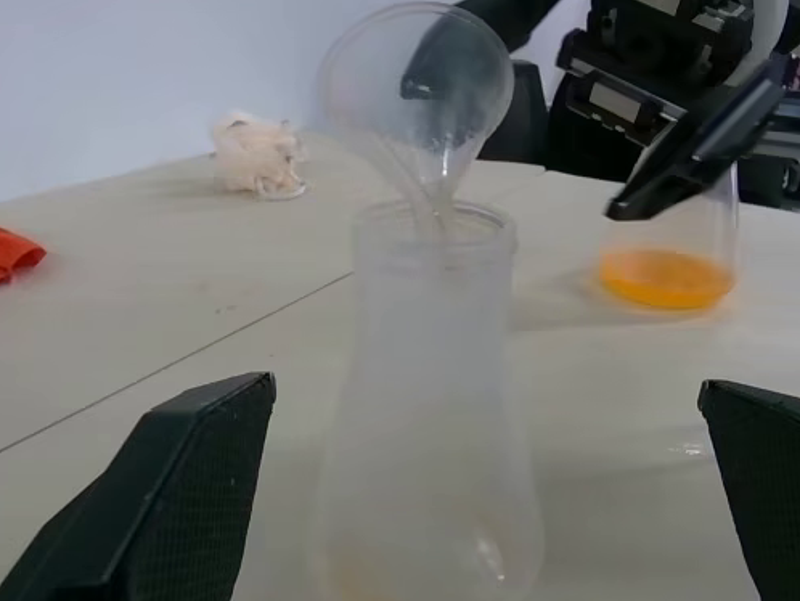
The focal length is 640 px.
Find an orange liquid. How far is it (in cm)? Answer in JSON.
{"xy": [654, 277], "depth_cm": 43.3}
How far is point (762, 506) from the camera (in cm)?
8.4
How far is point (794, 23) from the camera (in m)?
0.232
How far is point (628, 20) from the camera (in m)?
0.202
